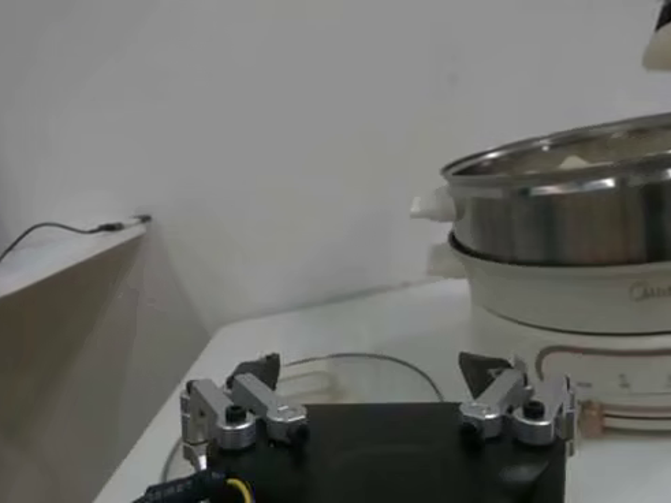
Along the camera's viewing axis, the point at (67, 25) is 0.72 metres out.
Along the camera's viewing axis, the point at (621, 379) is 0.32 metres out.
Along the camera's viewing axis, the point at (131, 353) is 0.86 metres out.
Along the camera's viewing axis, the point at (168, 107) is 0.74 metres out.
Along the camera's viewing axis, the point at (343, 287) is 0.80 metres out.
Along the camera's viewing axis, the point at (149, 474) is 0.45 metres out.
